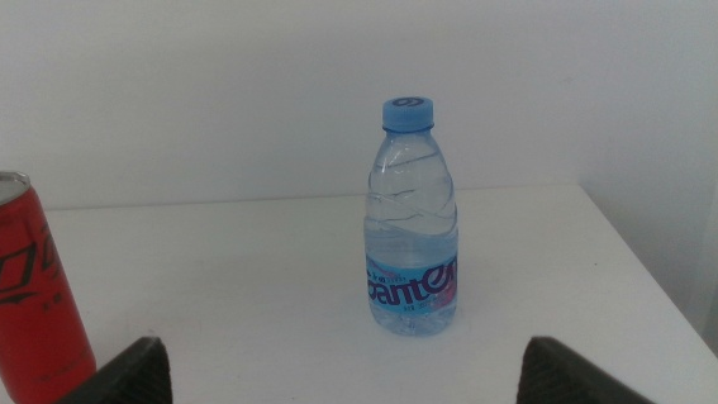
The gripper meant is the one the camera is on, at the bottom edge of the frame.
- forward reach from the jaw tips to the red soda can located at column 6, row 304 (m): 0.193
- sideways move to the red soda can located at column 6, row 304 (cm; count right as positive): -18.3
